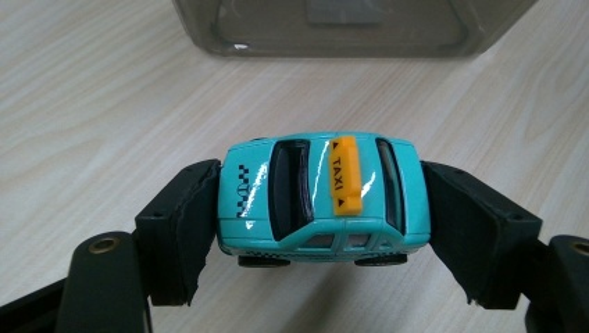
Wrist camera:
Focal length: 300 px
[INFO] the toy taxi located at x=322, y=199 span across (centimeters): 3.5
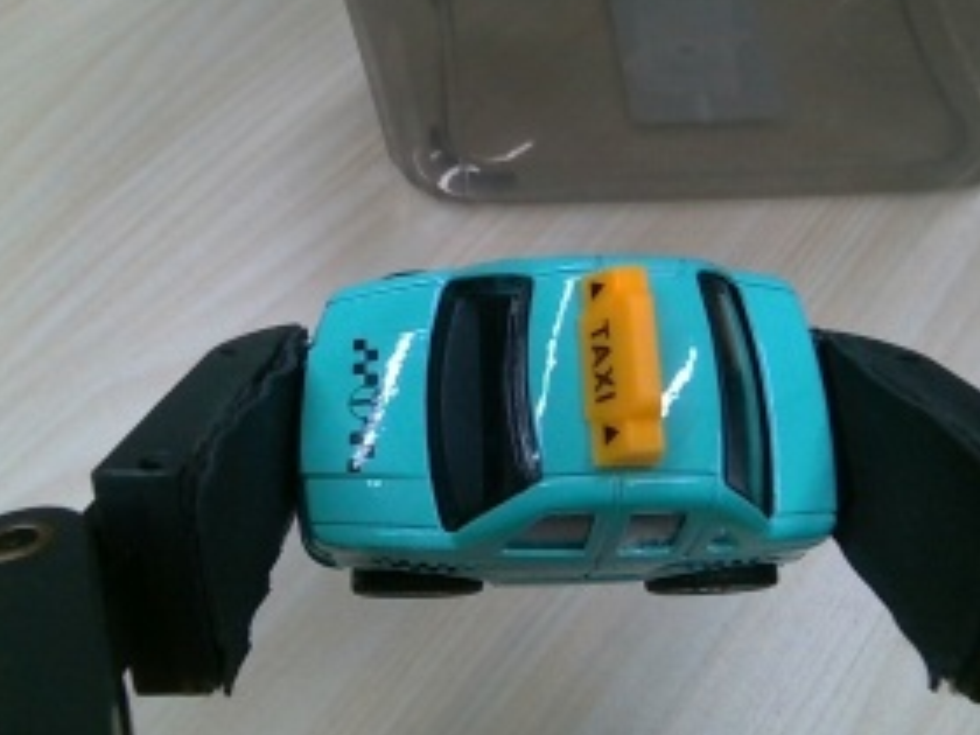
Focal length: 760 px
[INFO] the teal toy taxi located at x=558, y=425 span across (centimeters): 3.6
